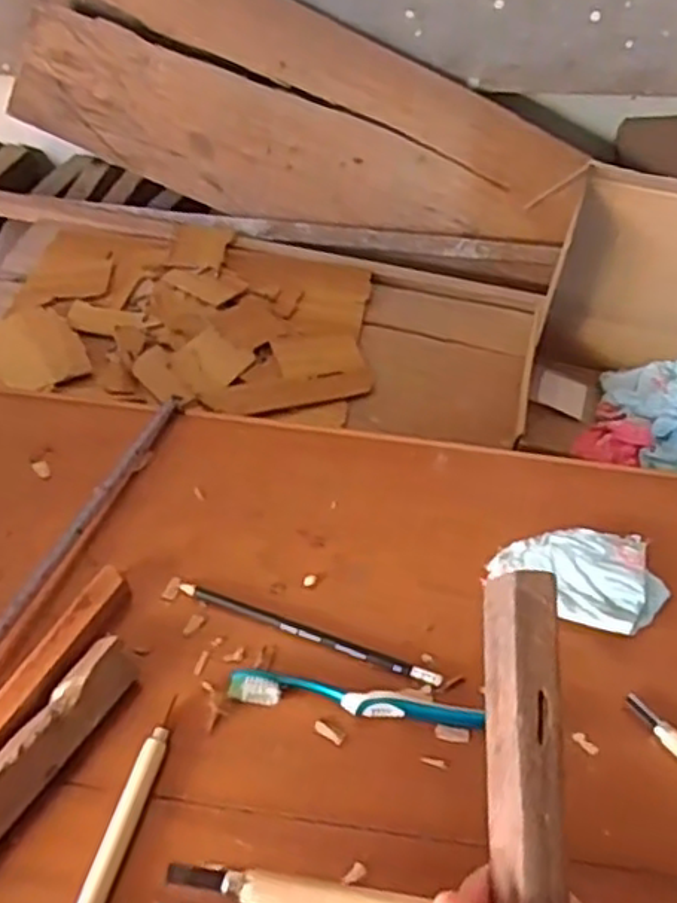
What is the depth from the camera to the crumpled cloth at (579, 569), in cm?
56.0
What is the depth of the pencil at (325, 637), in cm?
52.6
